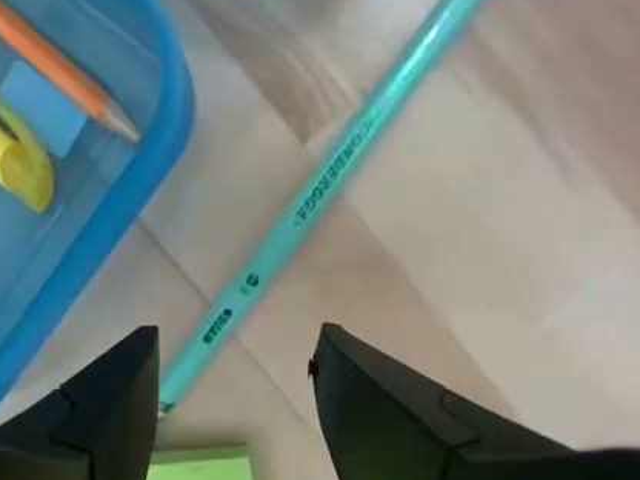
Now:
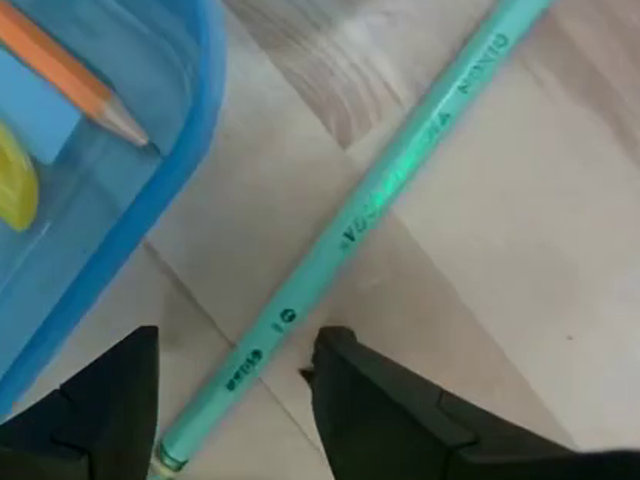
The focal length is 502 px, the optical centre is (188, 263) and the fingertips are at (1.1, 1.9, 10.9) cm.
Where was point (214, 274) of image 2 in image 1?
[195, 246]
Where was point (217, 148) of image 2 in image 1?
[198, 142]
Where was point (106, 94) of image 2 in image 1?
[106, 99]
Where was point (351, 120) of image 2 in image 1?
[308, 118]
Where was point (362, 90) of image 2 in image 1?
[317, 93]
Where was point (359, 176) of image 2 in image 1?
[313, 165]
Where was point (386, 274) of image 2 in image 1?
[333, 247]
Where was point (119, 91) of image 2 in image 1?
[116, 97]
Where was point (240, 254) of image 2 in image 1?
[215, 230]
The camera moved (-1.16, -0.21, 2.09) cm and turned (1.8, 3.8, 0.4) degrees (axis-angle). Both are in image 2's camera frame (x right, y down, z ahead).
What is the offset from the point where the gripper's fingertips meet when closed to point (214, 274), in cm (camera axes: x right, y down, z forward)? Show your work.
In image 1: (195, 246)
Lens distortion: small
Without the rotation = (195, 246) rotated by (-1.8, -3.8, -0.4) degrees = (162, 262)
Disparity in x = 162 - 214 = -52 px
Pixels from centre = 162 - 188 = -26 px
Depth = (focal length * move right - pixels from centre * move ahead) / disparity = (502 * (-1.16) - (-26) * 2.09) / (-52) = (-582.32 - (-54.34)) / (-52) = -527.98 / (-52) = 10.2 cm
Right of the camera = (x - centre x) * depth / focal length = (214 - 188) * 10.2 / 502 = 0.5 cm
Down from the camera = (y - centre y) * depth / focal length = (274 - 263) * 10.2 / 502 = 0.2 cm
From the fingertips = (right, down, depth) - fingertips = (0.5, 0.2, 10.2) - (1.1, 1.9, 10.9) = (-0.6, -1.7, -0.7) cm
Between the fingers? maybe
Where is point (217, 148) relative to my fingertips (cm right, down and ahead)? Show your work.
In image 1: (198, 142)
Lens distortion: small
Without the rotation = (198, 142) rotated by (-1.8, -3.8, -0.4) degrees = (164, 159)
Disparity in x = 164 - 217 = -53 px
Pixels from centre = 164 - 188 = -24 px
Depth = (focal length * move right - pixels from centre * move ahead) / disparity = (502 * (-1.16) - (-24) * 2.09) / (-53) = (-582.32 - (-50.16)) / (-53) = -532.16 / (-53) = 10.0 cm
Right of the camera = (x - centre x) * depth / focal length = (217 - 188) * 10.0 / 502 = 0.6 cm
Down from the camera = (y - centre y) * depth / focal length = (148 - 263) * 10.0 / 502 = -2.3 cm
From the fingertips = (right, down, depth) - fingertips = (0.6, -2.3, 10.0) - (1.1, 1.9, 10.9) = (-0.5, -4.2, -0.9) cm
Between the fingers? no
